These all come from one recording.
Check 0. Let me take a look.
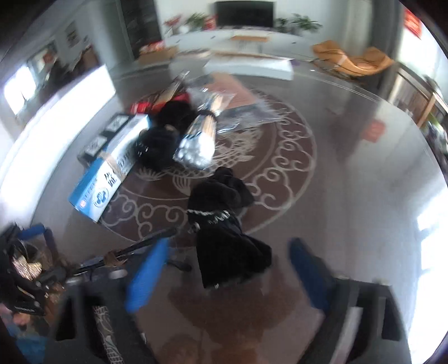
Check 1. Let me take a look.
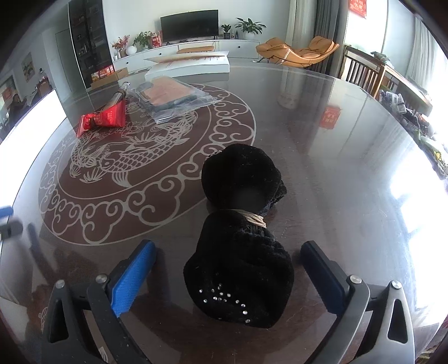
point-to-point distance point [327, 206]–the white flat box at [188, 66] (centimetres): 43
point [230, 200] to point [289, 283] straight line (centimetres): 6
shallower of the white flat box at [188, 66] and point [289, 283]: point [289, 283]
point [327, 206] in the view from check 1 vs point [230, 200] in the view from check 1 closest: point [230, 200] in the view from check 1
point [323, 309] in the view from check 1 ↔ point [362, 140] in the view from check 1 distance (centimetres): 26
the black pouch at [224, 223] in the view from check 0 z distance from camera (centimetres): 13
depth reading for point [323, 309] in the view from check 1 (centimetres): 9
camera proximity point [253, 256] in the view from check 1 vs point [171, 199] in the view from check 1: point [253, 256] in the view from check 1
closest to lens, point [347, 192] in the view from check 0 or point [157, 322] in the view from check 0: point [157, 322] in the view from check 0
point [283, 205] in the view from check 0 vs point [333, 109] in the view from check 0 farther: point [333, 109] in the view from check 0
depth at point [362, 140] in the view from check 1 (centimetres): 21
